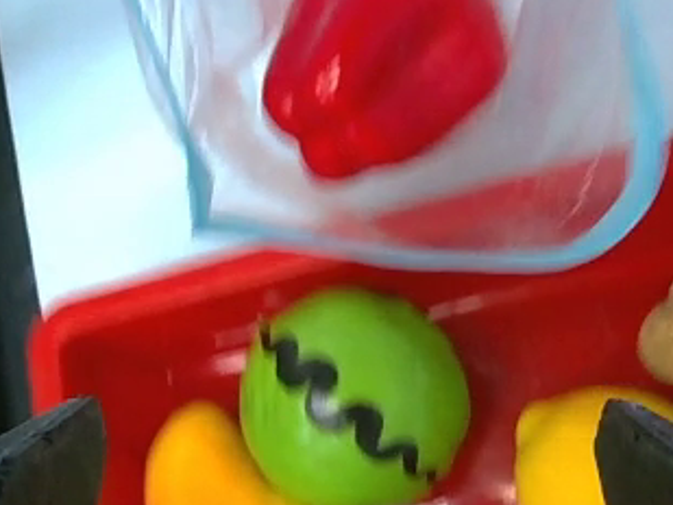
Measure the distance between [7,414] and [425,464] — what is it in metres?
0.225

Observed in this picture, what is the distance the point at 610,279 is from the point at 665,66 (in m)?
0.096

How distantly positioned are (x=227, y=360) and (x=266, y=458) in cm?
7.9

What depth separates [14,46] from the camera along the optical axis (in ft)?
1.489

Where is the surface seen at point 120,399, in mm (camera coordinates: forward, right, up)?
(342, -87, -59)

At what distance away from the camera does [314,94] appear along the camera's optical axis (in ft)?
0.931

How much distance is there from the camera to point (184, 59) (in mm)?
423

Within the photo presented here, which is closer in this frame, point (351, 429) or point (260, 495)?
point (351, 429)

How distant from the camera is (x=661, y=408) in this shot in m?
0.287

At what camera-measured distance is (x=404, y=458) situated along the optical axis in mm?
278

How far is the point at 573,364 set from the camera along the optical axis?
33.1cm

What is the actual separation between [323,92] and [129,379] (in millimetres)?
148

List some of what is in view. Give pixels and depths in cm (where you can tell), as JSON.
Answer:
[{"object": "lemon", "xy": [586, 490]}, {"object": "black squiggle", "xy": [364, 425], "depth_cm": 27.6}]

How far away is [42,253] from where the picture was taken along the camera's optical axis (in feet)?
1.372

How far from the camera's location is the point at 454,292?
0.341 meters

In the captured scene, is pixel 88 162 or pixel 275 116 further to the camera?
pixel 88 162

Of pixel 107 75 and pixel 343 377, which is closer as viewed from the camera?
pixel 343 377

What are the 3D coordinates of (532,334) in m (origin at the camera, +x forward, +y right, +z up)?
(0.338, 0.077, -0.032)
